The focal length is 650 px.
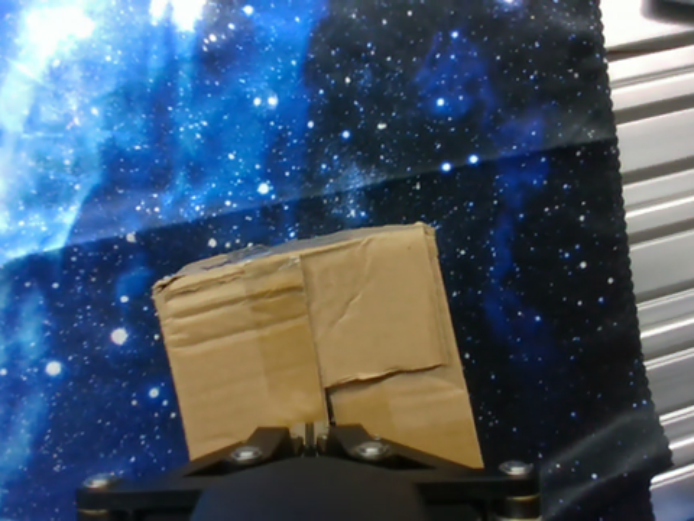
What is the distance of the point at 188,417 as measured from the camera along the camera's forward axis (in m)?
0.238

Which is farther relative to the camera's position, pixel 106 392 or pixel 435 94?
pixel 435 94

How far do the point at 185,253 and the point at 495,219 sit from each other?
191 mm

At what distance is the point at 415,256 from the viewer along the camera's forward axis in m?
0.252

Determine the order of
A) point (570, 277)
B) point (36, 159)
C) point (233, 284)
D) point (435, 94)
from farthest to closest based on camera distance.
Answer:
1. point (570, 277)
2. point (435, 94)
3. point (36, 159)
4. point (233, 284)

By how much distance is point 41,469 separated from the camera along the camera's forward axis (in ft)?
1.196

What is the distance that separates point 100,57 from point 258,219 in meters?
0.125

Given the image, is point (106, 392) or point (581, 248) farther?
point (581, 248)

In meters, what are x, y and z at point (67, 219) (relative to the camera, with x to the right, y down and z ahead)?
(-0.156, -0.023, 0.359)

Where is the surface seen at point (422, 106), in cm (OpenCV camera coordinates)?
(4.6, -9.4, 39.9)

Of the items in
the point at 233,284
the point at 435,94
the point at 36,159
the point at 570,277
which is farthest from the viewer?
the point at 570,277

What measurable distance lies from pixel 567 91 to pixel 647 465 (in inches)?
9.73

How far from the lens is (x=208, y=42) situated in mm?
370

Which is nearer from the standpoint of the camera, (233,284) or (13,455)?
(233,284)

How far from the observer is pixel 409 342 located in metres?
0.250

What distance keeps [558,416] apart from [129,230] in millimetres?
292

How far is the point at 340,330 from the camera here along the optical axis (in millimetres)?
247

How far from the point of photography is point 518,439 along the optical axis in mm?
424

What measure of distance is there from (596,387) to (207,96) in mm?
306

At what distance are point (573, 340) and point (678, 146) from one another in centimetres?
14.5

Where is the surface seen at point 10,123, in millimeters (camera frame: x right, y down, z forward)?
(-184, -75, 351)

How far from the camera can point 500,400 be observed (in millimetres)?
420

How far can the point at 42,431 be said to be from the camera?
36.3cm
